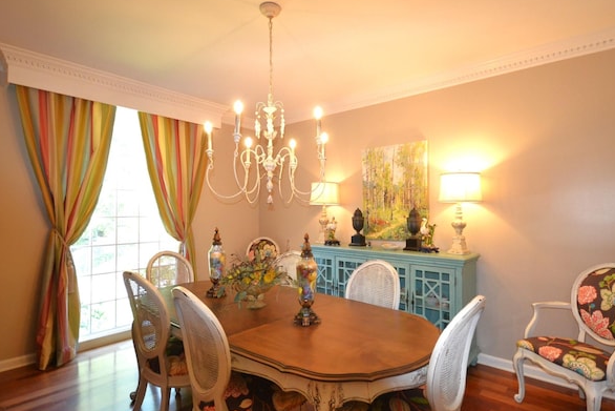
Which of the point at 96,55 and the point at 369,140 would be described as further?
the point at 369,140

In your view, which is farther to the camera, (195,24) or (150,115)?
(150,115)

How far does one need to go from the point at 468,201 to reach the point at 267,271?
1813 mm

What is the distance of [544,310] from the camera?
2.71 meters

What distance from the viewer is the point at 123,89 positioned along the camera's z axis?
11.5 feet

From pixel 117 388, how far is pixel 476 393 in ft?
8.99

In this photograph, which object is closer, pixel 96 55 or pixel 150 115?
pixel 96 55

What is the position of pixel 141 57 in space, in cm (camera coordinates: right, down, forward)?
(-140, -125, 296)

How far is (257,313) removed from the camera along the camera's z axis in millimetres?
2088

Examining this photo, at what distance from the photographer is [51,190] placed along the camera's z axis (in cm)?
316

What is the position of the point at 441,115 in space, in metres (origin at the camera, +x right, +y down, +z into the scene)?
(1.29, -0.87, 3.28)

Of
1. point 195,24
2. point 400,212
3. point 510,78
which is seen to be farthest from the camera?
point 400,212

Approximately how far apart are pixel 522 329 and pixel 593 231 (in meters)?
0.96

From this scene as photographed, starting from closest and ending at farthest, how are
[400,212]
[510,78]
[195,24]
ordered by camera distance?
[195,24] < [510,78] < [400,212]

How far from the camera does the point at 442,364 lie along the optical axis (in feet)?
4.18

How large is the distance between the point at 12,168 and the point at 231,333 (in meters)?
2.69

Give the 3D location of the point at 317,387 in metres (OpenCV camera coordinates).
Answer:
(0.04, 0.72, 1.35)

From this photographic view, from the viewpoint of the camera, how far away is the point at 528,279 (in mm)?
2786

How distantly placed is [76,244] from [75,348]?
3.19ft

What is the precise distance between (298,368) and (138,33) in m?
2.54

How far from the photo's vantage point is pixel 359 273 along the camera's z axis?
2490 mm

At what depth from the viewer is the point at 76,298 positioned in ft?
10.7

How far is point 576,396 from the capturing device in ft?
8.00
